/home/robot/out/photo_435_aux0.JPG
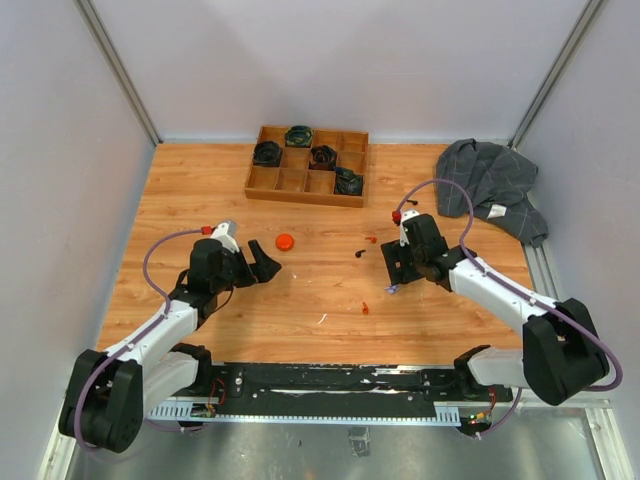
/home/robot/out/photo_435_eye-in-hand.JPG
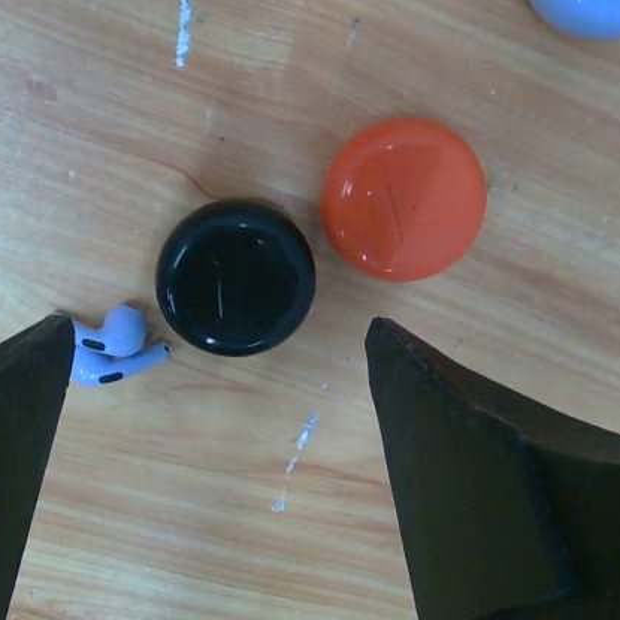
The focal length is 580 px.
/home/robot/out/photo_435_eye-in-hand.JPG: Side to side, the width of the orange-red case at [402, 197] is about 2 in.
